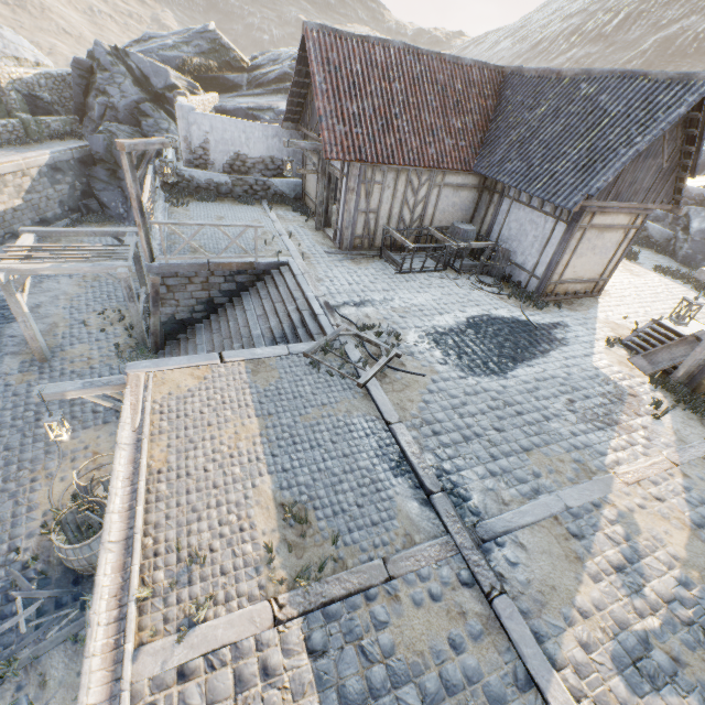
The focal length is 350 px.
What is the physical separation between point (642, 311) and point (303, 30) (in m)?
14.2

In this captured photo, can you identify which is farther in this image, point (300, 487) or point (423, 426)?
point (423, 426)

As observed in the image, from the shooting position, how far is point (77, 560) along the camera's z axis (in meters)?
6.30

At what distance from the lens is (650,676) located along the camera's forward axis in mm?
3967

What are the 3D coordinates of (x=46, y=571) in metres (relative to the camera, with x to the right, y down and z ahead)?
(-5.81, 4.16, 6.70)

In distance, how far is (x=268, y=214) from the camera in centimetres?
1454

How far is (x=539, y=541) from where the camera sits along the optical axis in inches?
199

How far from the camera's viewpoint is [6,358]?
425 inches

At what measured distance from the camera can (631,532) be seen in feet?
17.6

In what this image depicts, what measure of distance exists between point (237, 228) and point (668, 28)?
99.7 m

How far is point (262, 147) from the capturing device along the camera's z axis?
1521 centimetres

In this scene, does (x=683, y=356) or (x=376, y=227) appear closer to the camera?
(x=683, y=356)

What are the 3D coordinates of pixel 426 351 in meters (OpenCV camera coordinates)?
(1.77, -0.01, 8.39)

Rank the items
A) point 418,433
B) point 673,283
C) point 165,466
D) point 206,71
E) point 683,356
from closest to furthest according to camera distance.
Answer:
point 165,466, point 418,433, point 683,356, point 673,283, point 206,71

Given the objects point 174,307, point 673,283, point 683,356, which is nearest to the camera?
point 683,356

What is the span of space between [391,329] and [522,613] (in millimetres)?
5983

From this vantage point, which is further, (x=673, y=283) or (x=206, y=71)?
(x=206, y=71)

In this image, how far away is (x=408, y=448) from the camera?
5.96 m

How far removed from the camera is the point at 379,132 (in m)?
11.0

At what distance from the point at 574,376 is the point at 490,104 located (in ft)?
35.0

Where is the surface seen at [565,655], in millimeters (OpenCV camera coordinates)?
(2426, 3454, 4012)

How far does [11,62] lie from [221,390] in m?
31.0

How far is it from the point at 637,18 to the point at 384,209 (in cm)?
10063
